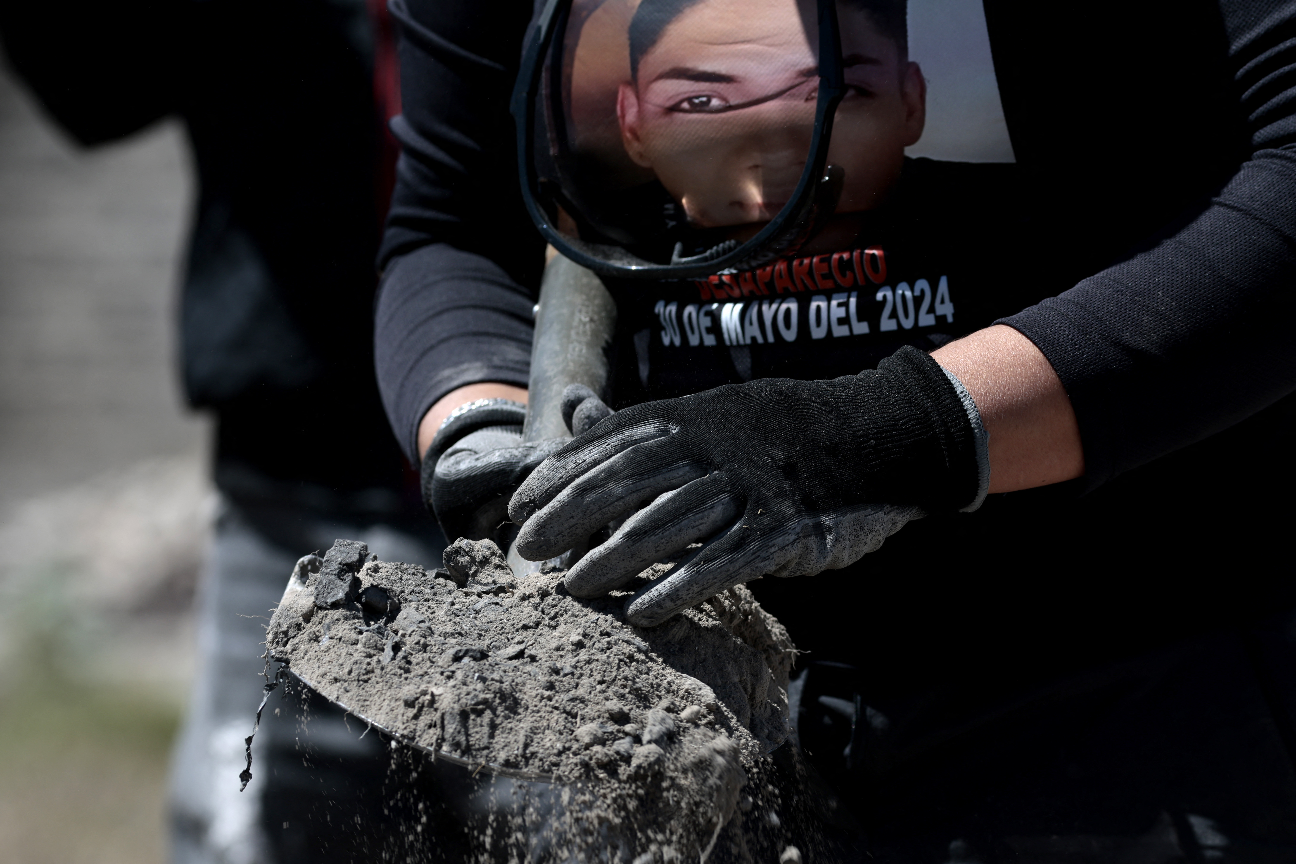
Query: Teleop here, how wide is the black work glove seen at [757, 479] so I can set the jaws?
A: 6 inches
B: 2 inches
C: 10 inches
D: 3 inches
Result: D
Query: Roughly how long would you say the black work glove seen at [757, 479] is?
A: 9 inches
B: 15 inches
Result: A
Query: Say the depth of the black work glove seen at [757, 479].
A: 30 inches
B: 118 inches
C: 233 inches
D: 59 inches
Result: A
